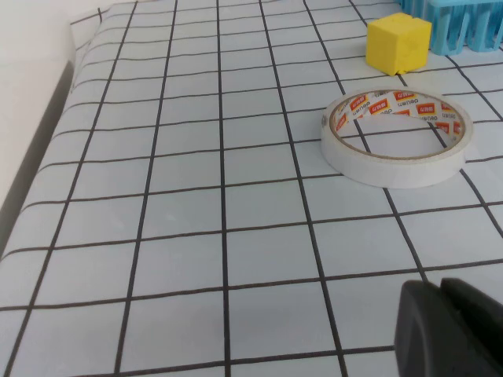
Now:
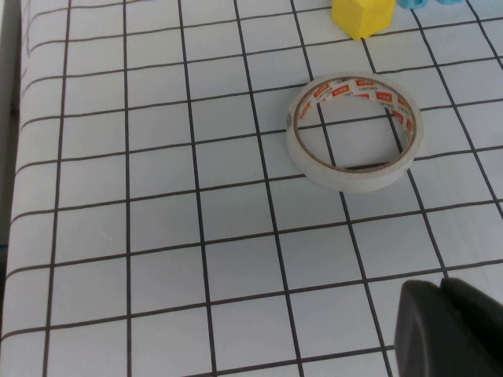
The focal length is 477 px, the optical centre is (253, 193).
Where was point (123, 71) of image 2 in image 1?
[159, 99]
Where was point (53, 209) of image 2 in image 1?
[65, 200]
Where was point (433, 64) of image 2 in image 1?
[475, 91]
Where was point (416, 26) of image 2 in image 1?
[452, 65]
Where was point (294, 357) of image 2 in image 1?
[332, 346]
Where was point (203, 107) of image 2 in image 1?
[234, 123]
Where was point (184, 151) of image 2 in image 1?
[211, 155]
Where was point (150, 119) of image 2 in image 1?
[180, 132]
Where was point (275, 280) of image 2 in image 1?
[308, 267]
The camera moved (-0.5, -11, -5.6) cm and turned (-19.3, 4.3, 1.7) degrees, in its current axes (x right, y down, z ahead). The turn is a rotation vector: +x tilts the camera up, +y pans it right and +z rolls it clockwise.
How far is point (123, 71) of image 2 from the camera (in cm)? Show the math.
In image 1: (159, 99)
Lens distortion: small
With the camera's turn undone = (159, 99) rotated by (19.3, -4.3, -1.7) degrees = (99, -87)
Shift in y = -87 − 71 = -158 px
Pixels from centre = -87 − 193 = -280 px
Depth = (focal length × move down − pixels from centre × move ahead) / shift = (477 × (-11) − (-280) × (-5.6)) / (-158) = (-5247 − 1568) / (-158) = -6815 / (-158) = 43.1 cm
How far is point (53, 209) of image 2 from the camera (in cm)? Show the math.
In image 1: (65, 200)
Lens distortion: small
With the camera's turn undone = (65, 200) rotated by (19.3, -4.3, -1.7) degrees = (8, 38)
Shift in y = 38 − 209 = -171 px
Pixels from centre = 38 − 193 = -155 px
Depth = (focal length × move down − pixels from centre × move ahead) / shift = (477 × (-11) − (-155) × (-5.6)) / (-171) = (-5247 − 868) / (-171) = -6115 / (-171) = 35.8 cm
